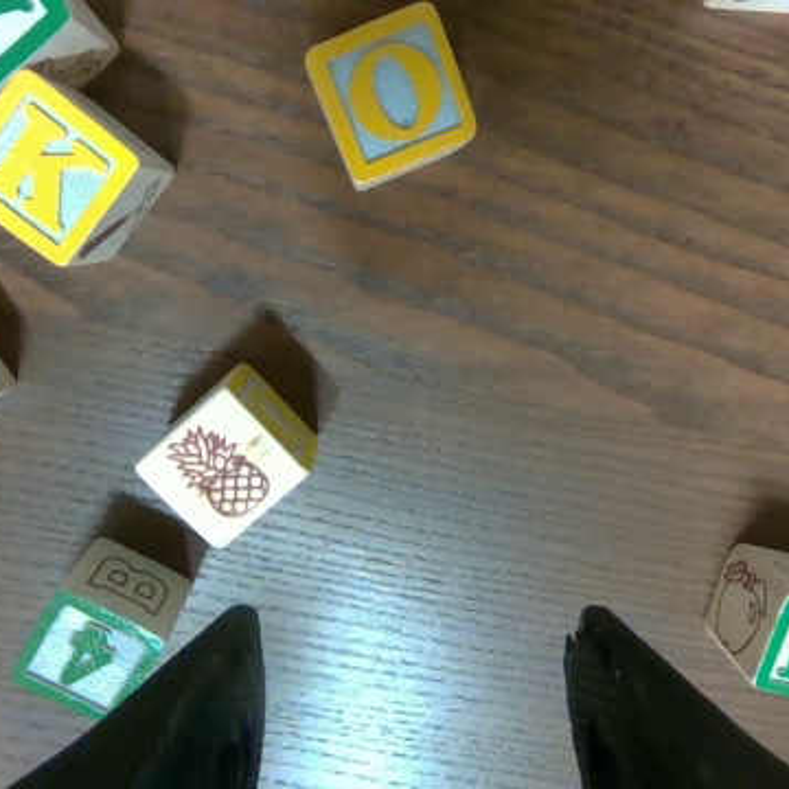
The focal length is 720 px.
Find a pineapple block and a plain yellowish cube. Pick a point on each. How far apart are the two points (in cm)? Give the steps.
Pineapple block: pixel (233, 459), depth ≈ 16.6 cm
Plain yellowish cube: pixel (58, 172), depth ≈ 14.9 cm
Offset across the image ≈ 7.0 cm
Depth offset = 16.6 − 14.9 = 1.7 cm
Total distance = √(offset across the image² + depth offset²) = √(7.0² + 1.7²) = 7.2 cm
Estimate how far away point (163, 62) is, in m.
0.17
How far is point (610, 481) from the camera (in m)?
0.21
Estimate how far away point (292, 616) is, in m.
0.21
